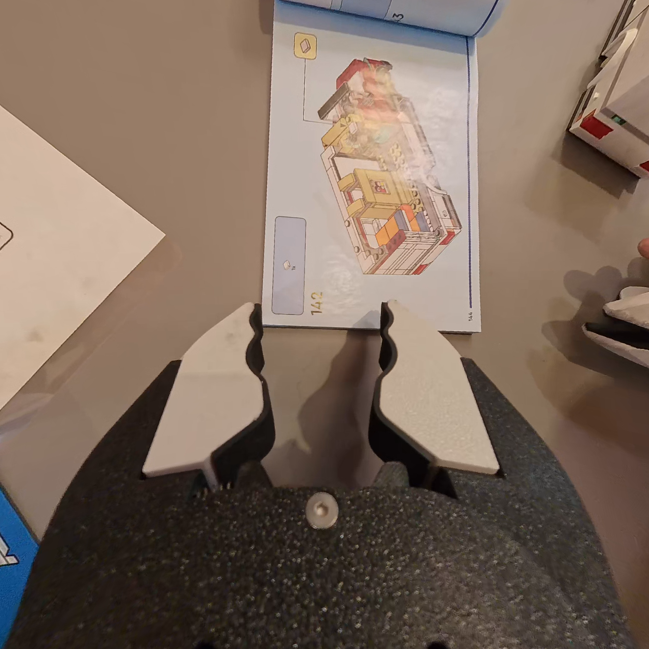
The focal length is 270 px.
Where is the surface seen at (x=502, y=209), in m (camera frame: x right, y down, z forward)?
(0.113, -0.073, 0.176)

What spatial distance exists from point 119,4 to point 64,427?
0.744 feet

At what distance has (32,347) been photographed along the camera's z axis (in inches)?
5.25

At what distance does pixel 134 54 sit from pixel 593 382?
333mm

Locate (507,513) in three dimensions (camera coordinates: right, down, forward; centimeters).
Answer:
(3.5, 3.6, 5.3)

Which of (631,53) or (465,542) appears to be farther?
(631,53)

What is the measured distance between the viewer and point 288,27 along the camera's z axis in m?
0.16

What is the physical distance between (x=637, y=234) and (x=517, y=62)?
0.467 feet

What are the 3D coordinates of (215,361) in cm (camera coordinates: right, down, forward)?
(-3.6, 1.2, 8.9)

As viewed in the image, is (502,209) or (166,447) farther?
(502,209)

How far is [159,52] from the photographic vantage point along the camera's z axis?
0.15 metres

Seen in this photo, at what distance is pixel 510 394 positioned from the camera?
0.552 ft

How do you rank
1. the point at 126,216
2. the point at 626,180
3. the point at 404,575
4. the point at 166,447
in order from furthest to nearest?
the point at 626,180
the point at 126,216
the point at 166,447
the point at 404,575

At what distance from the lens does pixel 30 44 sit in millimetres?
142

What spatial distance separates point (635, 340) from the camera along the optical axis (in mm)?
148

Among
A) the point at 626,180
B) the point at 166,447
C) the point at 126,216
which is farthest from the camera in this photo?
the point at 626,180

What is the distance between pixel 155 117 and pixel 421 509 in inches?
8.19

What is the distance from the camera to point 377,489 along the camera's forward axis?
0.172 ft

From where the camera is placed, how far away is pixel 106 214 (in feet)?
0.47

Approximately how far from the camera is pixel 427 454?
63 millimetres

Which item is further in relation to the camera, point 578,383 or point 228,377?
point 578,383

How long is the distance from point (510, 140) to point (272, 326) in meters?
0.20

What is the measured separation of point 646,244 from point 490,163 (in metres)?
0.10
